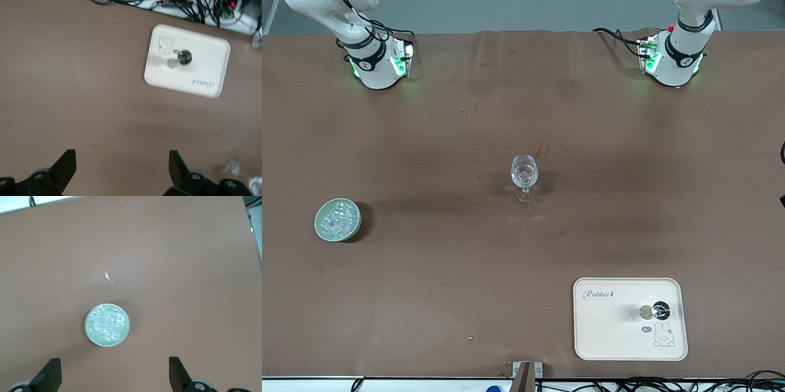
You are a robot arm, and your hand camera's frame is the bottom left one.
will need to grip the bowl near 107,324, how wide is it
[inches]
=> Best guess: 5.6 inches.
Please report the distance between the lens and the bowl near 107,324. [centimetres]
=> 59.1 centimetres from the camera.
